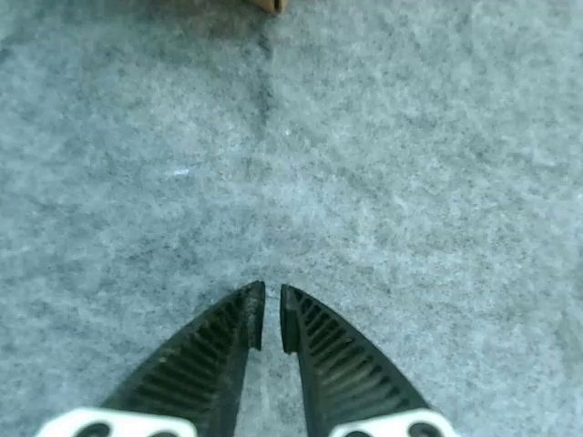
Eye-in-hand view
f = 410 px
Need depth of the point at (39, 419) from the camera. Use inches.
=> It's 4.8 in away.
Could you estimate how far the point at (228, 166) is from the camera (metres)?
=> I'd say 0.136 m.
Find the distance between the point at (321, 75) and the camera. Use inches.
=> It's roughly 5.6 in from the lens.
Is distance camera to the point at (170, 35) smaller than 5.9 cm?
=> no
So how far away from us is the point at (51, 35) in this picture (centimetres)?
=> It's 13.7 cm away.
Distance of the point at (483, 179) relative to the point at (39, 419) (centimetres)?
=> That's roughly 16.1 cm.
